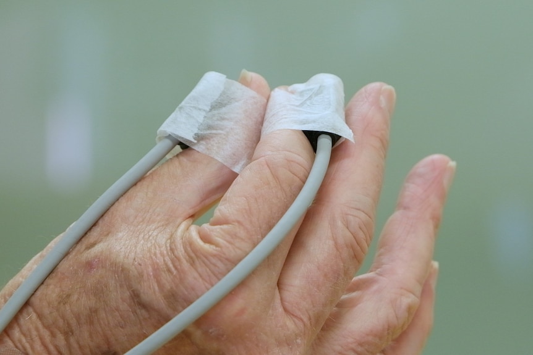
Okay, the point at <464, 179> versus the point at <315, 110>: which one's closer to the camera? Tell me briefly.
The point at <315, 110>, it seems.
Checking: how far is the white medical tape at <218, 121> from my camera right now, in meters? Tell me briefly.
Somewhere near 0.229 m.
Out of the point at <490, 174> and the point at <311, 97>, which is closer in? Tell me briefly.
Closer: the point at <311, 97>
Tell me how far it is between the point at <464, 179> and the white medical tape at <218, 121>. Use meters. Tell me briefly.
Somewhere around 0.146 m.
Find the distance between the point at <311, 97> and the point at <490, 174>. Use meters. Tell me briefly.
About 0.128 m apart.
